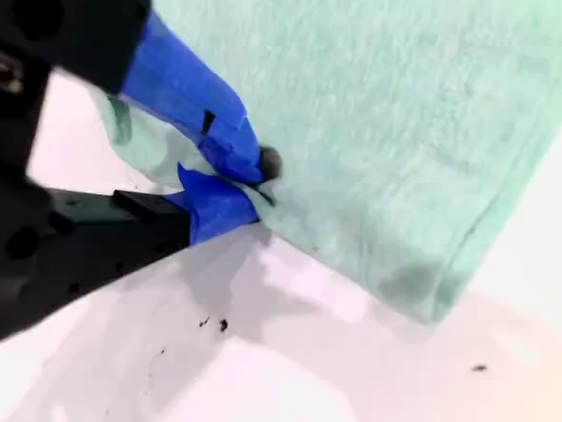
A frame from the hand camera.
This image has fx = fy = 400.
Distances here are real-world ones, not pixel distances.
> I'd like to know the distance between the point at <491, 286> and the point at <181, 281>. Tell me briefly.
approx 100mm
> Distance from camera to the point at <80, 146> minus distance to the point at <234, 392>: what is it? Tell me briefly.
Roughly 50mm.
> Which is nearest the camera out of the point at <105, 162> and the point at <559, 221>? Tell me briefly.
The point at <559, 221> is the nearer one.
> For this image, determine the depth of the point at <181, 281>. Tell me briefly.
Close to 148mm.
> Could you estimate how far the point at <361, 419> is from the camera? Tell me briefly.
About 113mm.
> I'd like the distance from the camera to the point at <491, 286>. Tell me briefly.
Depth: 103mm.
> Length of the straight line joining the point at <361, 419> and the point at <105, 162>? Tell me briefly.
It comes to 140mm.
